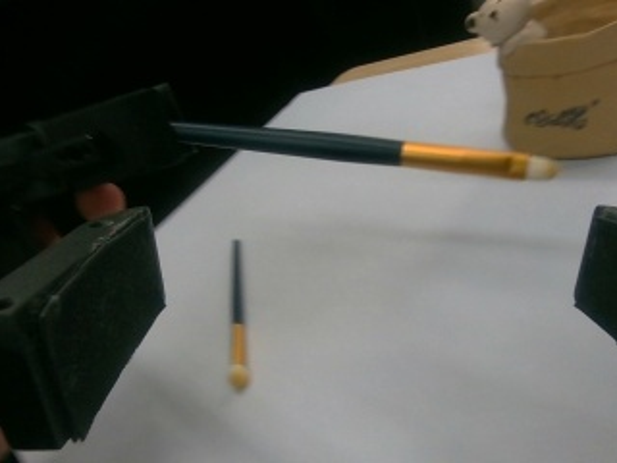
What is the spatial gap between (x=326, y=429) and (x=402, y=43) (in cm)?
140.6

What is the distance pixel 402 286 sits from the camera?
23.9 centimetres

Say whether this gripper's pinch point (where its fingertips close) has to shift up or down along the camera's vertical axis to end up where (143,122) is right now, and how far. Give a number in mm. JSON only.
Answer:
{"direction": "up", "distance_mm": 39}

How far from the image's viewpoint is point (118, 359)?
0.08 meters

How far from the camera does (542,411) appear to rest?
15.4 cm

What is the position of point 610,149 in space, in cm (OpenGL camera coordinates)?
(17.1, 4.7, -22.4)

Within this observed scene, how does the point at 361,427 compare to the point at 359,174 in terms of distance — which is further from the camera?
the point at 359,174

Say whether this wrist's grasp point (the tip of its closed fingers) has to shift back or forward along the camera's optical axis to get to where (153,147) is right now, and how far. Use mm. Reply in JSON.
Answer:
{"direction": "forward", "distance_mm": 19}

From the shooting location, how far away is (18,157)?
0.14m

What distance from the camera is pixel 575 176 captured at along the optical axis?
232mm

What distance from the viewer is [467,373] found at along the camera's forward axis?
0.592 ft

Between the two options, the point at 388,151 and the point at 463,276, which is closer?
the point at 388,151

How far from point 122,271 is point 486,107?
0.33 meters

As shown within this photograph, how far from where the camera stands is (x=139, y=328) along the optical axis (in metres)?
0.08

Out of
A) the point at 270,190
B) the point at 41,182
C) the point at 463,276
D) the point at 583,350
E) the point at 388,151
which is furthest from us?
the point at 270,190

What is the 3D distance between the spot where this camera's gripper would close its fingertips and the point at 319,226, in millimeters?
217

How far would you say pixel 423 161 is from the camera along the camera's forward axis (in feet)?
0.38

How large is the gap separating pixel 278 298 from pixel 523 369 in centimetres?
16.3

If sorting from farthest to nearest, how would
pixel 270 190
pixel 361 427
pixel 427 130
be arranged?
pixel 270 190
pixel 427 130
pixel 361 427

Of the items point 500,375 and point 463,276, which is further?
point 463,276

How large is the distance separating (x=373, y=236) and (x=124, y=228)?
22.1 cm

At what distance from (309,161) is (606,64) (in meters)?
0.27

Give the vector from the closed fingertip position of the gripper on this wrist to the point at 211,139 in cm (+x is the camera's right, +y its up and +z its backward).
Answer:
(-4.7, 3.5, -2.2)

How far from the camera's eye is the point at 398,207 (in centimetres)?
29.7

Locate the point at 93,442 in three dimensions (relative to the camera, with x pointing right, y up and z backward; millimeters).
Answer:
(-136, -134, -275)

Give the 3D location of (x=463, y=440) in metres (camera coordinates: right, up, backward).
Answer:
(0.062, -0.083, -0.161)

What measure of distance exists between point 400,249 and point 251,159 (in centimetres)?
29.1
